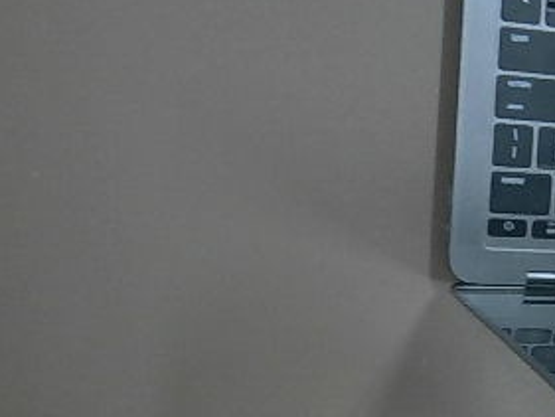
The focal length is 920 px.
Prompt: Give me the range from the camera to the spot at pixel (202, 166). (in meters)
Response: 0.341 meters

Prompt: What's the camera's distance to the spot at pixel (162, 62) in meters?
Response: 0.338 meters

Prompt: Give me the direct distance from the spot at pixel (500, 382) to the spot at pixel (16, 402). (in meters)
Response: 0.183 meters

